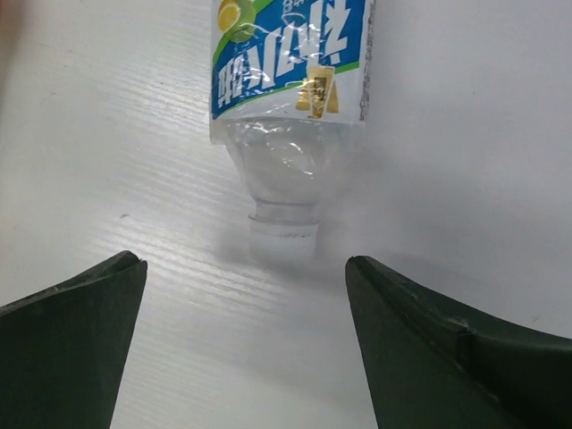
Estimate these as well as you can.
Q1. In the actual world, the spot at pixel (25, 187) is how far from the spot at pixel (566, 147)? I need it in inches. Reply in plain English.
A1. The distance is about 11.4 inches.

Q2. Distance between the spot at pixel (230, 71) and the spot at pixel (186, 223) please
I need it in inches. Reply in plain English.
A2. ~3.8 inches

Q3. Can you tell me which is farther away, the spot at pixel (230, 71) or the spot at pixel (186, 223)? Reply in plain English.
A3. the spot at pixel (186, 223)

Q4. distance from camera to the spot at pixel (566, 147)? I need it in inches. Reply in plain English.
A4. About 7.7 inches.

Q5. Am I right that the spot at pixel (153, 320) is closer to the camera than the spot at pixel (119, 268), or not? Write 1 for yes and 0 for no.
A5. 0

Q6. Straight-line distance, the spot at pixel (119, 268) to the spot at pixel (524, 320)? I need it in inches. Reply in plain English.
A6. Roughly 7.8 inches.

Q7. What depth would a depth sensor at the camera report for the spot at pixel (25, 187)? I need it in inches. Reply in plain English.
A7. About 8.5 inches.

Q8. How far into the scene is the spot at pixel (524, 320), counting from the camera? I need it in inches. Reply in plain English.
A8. That's 8.1 inches.

